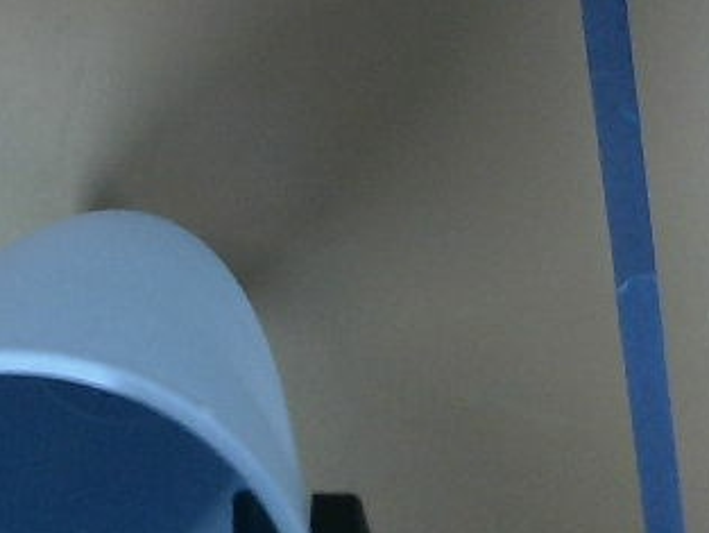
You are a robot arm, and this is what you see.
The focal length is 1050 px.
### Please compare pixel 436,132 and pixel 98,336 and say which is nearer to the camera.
pixel 98,336

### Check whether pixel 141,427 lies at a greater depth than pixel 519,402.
no

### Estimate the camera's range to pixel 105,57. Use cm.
23.2 centimetres

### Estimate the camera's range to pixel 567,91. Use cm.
24.3 centimetres

